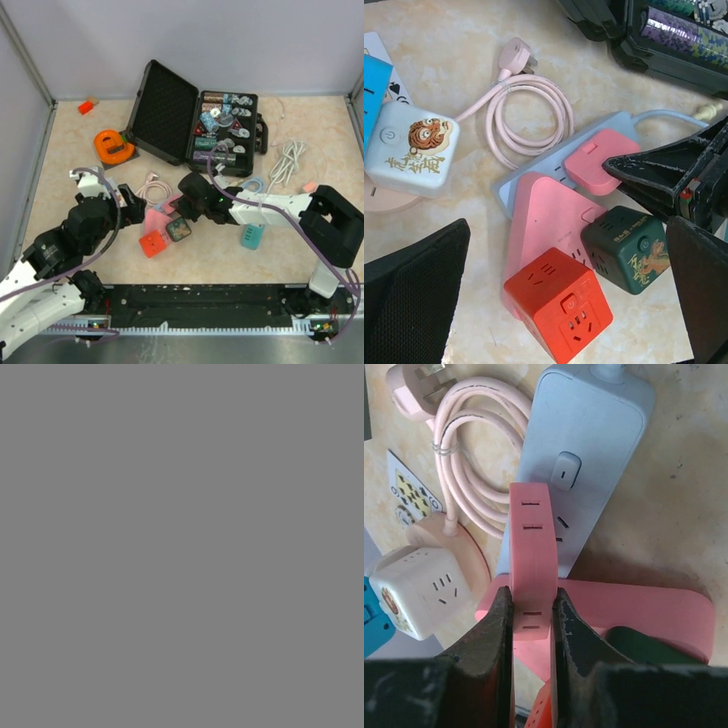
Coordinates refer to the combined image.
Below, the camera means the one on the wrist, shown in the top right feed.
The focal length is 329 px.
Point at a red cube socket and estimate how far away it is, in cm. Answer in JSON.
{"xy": [559, 303], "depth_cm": 24.4}
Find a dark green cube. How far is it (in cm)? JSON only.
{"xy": [627, 249], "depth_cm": 26.8}
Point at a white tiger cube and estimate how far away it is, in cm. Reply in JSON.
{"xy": [413, 148], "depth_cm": 23.3}
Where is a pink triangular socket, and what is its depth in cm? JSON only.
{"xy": [546, 220], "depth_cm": 29.9}
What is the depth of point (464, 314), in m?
0.307
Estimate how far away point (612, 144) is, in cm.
32.6
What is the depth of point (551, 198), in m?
0.298
